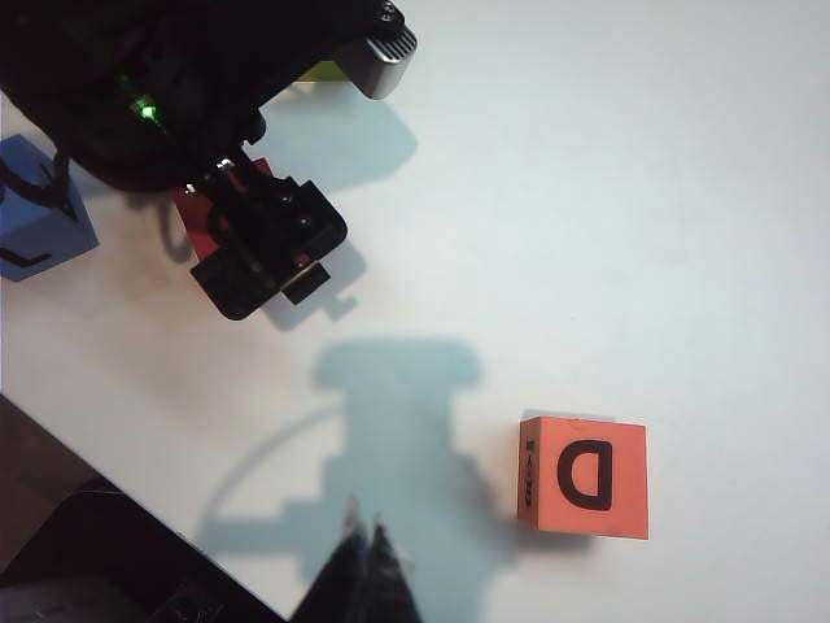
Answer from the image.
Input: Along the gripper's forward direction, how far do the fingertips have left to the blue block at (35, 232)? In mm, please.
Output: 214
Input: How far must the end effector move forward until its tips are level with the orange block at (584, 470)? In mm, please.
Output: 134
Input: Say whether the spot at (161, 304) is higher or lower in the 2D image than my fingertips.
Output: higher
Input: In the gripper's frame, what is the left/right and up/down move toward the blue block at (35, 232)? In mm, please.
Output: left by 195 and down by 44
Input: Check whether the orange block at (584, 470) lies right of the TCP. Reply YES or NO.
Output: YES
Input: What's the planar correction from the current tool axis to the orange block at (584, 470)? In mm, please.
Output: right by 81 and down by 125
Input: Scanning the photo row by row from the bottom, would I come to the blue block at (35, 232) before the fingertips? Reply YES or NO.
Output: NO
